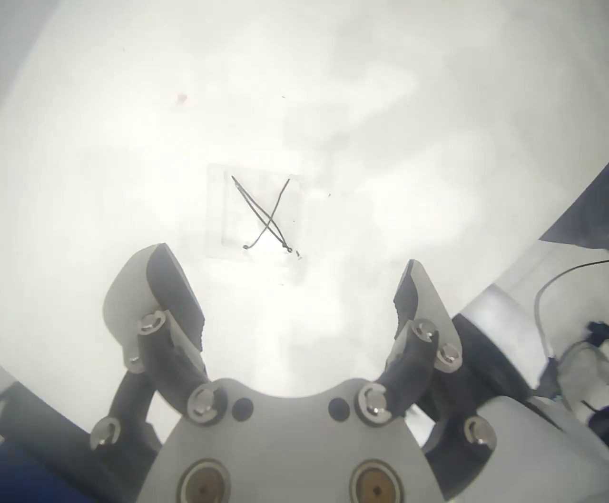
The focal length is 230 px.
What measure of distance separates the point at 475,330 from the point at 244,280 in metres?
0.747

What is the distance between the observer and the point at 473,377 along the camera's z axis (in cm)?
70.5

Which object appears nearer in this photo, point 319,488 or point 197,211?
point 319,488

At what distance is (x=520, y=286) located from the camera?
895 mm

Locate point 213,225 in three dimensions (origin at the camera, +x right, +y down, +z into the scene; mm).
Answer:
(-96, -31, 264)

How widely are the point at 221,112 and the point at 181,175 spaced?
0.079m

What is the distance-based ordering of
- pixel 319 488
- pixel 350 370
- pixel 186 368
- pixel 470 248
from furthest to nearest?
pixel 350 370, pixel 470 248, pixel 186 368, pixel 319 488

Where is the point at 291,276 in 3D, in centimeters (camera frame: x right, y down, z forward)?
(-0.6, 3.0, 27.9)

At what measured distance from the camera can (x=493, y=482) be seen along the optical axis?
0.857ft

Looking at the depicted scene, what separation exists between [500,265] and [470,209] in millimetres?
88

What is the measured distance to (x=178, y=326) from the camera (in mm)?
86

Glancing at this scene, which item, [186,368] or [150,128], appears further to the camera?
[150,128]

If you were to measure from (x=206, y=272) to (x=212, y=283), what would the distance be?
16 millimetres

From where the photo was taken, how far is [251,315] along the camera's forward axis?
29.2 centimetres

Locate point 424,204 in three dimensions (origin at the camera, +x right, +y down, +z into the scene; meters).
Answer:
(0.147, -0.054, 0.257)

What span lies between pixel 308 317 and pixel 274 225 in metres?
0.125

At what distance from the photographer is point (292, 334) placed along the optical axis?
0.982 ft

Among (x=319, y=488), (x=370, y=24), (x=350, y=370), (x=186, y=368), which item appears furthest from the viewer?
(x=350, y=370)

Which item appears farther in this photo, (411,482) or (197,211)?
(197,211)

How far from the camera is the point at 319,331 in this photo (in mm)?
298

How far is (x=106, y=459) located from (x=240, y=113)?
269 mm

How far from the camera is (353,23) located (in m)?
0.212

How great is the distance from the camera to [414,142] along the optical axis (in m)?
0.241
